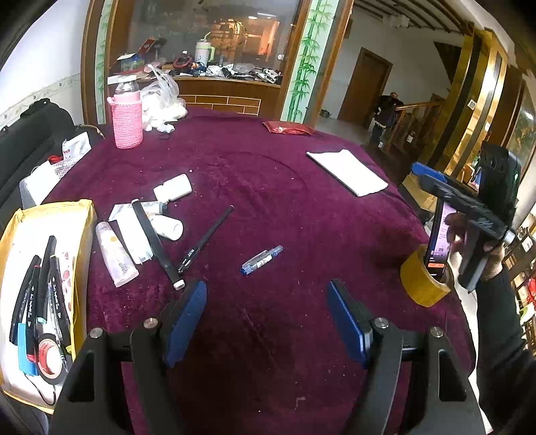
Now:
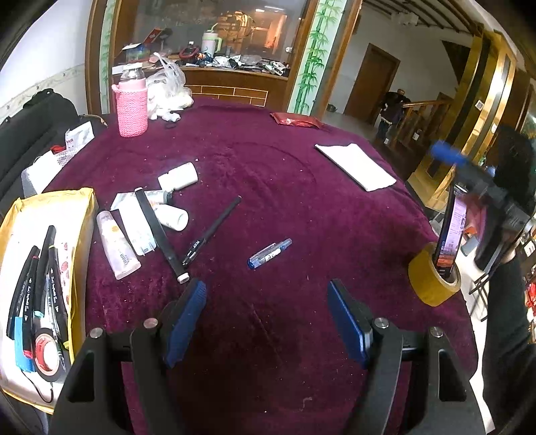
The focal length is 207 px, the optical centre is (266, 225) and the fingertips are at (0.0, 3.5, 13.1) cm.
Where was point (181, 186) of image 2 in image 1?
[176, 197]
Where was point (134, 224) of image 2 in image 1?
[131, 234]
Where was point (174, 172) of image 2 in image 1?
[168, 184]
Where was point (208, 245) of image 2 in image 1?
[202, 254]
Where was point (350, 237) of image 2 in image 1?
[342, 242]
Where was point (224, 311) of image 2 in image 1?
[220, 315]
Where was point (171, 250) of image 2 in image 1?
[167, 258]
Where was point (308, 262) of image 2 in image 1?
[299, 268]
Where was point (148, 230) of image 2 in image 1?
[145, 240]
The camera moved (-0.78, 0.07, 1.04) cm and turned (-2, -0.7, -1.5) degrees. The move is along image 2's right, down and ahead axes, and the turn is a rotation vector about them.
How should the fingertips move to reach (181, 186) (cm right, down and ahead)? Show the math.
Same point in image 1: (176, 197)
Lens distortion: small
Corrected for the turn = (176, 197) rotated by (2, 0.7, 1.5) degrees = (179, 187)
Disparity in x = 179 − 181 = -2 px, too small to triangulate
Depth by eye ≈ 29.1 cm
Right of the camera ≈ -12.9 cm
Down from the camera ≈ -6.0 cm
From the fingertips = (right, down, depth) − fingertips = (-12.9, -6.0, 29.1) − (0.0, 3.5, 13.1) = (-12.9, -9.5, 16.0) cm
Is that point where the fingertips would close? no
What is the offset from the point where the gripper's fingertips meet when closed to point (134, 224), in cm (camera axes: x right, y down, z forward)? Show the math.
Same point in image 1: (131, 234)
Lens distortion: too large to triangulate
Depth by eye ≈ 19.5 cm
Right of the camera ≈ -14.6 cm
Down from the camera ≈ -0.2 cm
From the fingertips = (right, down, depth) − fingertips = (-14.6, -0.2, 19.5) − (0.0, 3.5, 13.1) = (-14.6, -3.7, 6.4) cm
Is that point where the fingertips would close? no
